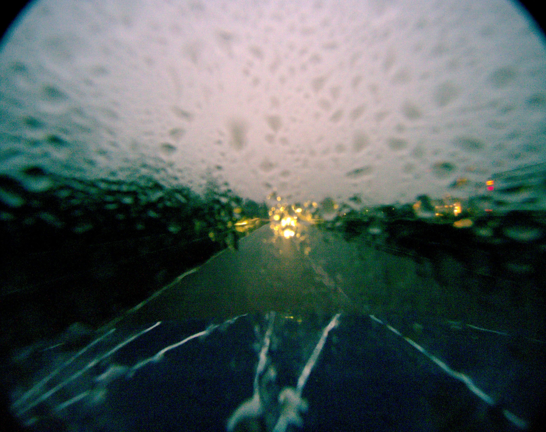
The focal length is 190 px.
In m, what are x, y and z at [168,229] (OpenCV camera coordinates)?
(-9.36, 1.03, 17.03)

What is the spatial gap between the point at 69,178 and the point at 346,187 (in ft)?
35.7

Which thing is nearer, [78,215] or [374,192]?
[374,192]

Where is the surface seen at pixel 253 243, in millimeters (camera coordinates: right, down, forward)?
(-1313, 1656, 12460)

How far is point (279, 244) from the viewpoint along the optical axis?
11.7 meters

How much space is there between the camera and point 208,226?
22725 mm

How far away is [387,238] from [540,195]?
7383 cm

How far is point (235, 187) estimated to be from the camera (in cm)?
3645

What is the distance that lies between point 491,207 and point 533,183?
23.9 m

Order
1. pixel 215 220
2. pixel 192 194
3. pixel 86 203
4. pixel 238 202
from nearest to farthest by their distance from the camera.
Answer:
pixel 86 203, pixel 192 194, pixel 215 220, pixel 238 202

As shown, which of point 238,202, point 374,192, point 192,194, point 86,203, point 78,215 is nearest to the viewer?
point 374,192

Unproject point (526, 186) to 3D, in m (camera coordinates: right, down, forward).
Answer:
(70.39, -8.74, 53.44)

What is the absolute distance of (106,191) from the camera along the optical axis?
11.2m

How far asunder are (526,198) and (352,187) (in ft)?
282

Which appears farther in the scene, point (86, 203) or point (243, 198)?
point (243, 198)

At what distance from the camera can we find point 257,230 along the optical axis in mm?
25669

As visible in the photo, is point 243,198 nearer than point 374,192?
No

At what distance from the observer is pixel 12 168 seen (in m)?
6.94

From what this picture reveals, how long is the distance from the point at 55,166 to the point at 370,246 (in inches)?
538

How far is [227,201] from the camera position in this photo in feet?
109

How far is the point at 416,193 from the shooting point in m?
2.44

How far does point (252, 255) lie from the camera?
28.1ft

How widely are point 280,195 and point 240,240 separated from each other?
12159 mm
